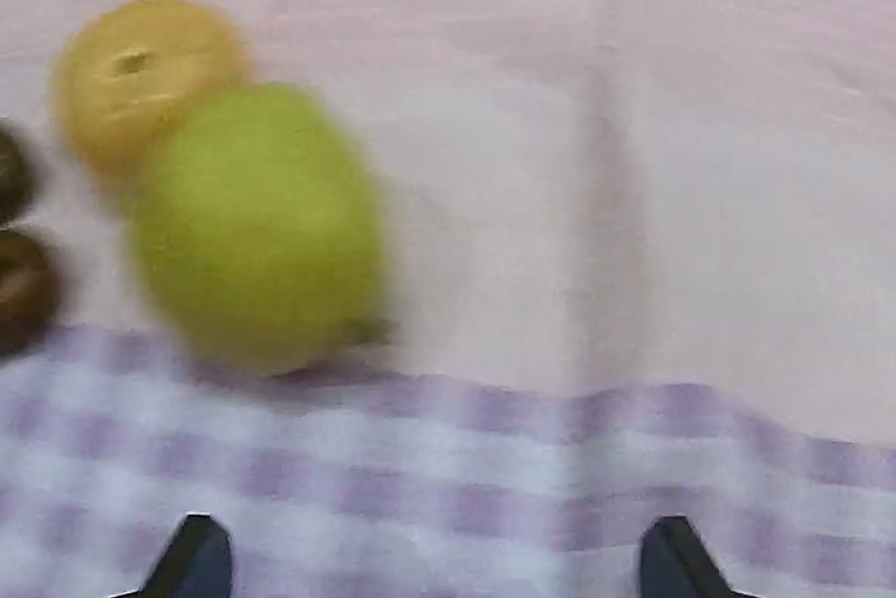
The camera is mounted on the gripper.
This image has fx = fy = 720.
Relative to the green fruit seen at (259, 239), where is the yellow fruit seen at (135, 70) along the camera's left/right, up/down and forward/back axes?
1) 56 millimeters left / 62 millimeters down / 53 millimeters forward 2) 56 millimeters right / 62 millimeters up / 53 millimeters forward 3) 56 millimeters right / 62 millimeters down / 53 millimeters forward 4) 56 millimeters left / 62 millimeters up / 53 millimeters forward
4)
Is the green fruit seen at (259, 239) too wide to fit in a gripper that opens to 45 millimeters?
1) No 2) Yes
2)
